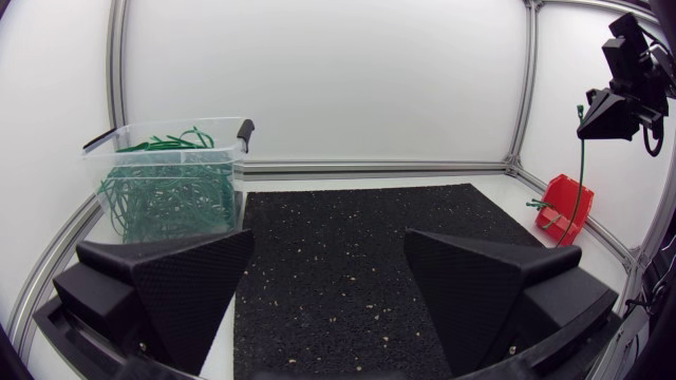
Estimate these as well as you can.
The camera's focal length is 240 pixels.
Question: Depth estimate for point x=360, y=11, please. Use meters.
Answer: 0.491 m

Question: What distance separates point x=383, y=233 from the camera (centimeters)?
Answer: 39.7 cm

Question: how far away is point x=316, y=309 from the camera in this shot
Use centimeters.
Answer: 25.1 cm

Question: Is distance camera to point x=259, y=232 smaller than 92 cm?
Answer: Yes

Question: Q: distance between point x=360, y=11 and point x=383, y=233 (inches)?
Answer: 20.2 in

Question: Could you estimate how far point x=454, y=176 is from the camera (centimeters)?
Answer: 69.8 cm

